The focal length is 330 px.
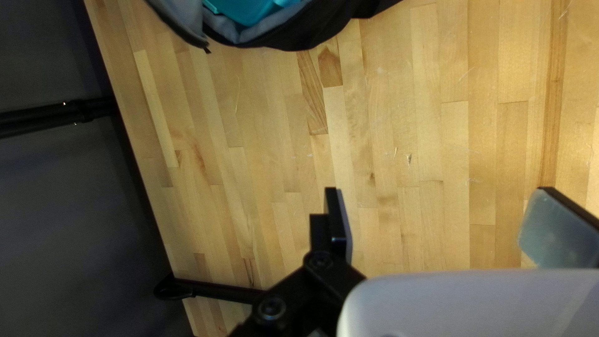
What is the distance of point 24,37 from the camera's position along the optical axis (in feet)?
1.936

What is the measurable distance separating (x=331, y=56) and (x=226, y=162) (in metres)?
0.245

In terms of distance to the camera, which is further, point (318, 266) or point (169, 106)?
point (169, 106)

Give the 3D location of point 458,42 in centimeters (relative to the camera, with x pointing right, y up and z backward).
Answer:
(17.3, 14.2, -34.6)

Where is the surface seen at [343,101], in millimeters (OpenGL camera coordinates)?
(61, 96, -420)

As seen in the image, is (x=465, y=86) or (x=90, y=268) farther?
(x=90, y=268)

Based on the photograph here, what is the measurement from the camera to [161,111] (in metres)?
0.558

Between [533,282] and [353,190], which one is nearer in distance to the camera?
[533,282]

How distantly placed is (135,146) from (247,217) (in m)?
0.263

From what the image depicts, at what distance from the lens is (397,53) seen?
1.227ft

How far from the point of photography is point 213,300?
27.00 inches

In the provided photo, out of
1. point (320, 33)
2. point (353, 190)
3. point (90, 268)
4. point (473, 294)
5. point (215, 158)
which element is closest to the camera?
point (473, 294)

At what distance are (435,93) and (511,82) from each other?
2.87 inches

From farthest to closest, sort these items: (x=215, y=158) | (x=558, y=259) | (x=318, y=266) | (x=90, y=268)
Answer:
(x=90, y=268), (x=215, y=158), (x=558, y=259), (x=318, y=266)

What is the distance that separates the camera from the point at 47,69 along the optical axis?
2.040 ft

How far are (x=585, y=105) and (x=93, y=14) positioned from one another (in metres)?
0.697

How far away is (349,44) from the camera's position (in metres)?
0.392

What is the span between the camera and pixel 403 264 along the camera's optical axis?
464 millimetres

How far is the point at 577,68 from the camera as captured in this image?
31.4cm

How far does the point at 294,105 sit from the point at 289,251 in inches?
9.78

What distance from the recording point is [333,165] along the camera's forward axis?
0.457 m

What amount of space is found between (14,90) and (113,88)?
17.3 centimetres

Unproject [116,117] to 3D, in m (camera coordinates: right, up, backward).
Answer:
(-0.408, 0.129, -0.730)
